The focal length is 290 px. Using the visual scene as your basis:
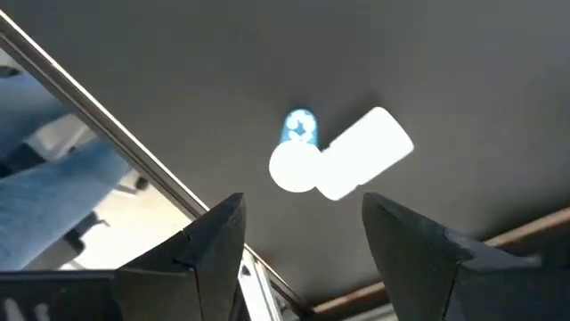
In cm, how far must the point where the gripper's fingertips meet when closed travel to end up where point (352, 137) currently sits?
9.0

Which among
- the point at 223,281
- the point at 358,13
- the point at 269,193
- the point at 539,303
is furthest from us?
the point at 269,193

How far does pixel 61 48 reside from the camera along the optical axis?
0.192 m

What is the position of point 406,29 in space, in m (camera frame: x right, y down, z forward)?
(0.070, -0.073, 0.164)

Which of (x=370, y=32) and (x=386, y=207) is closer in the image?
(x=386, y=207)

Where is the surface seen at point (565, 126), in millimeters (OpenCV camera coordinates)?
(177, -20, 179)

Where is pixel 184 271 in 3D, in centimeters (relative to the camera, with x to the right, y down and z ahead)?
(-1.9, 2.2, 5.7)

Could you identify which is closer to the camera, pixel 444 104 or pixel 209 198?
pixel 444 104

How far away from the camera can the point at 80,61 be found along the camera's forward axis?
195mm

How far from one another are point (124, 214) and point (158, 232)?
170 millimetres

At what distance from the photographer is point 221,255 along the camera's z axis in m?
0.076

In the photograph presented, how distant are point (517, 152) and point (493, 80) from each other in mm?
56

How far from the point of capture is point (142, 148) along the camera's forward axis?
8.84 inches

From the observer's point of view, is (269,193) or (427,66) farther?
(269,193)

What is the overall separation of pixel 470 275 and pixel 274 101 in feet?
0.514

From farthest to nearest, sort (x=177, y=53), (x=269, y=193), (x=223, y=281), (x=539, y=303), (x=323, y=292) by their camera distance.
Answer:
(x=323, y=292) > (x=269, y=193) > (x=177, y=53) > (x=223, y=281) > (x=539, y=303)

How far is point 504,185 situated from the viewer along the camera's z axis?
20.4 centimetres

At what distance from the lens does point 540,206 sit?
0.685 ft

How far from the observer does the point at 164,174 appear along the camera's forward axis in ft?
0.768

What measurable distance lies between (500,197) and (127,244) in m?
1.491

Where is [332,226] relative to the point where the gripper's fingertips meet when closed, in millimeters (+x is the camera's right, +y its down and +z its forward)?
(31, 37, 131)

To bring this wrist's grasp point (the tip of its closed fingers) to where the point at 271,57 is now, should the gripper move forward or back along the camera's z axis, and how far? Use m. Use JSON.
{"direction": "forward", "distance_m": 0.071}

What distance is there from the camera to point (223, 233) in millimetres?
79

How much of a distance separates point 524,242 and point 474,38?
0.159 metres

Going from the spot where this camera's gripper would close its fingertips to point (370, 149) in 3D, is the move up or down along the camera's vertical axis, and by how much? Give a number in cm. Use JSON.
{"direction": "up", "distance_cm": 2.4}

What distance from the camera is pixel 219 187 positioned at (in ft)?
0.770

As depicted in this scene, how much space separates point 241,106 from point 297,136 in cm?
5.8
